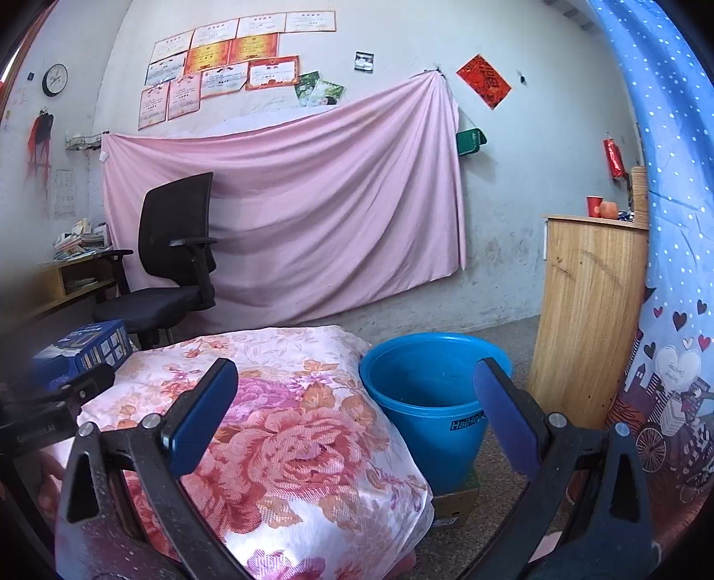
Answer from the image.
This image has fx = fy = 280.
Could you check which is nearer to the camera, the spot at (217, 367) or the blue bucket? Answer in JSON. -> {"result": "spot at (217, 367)"}
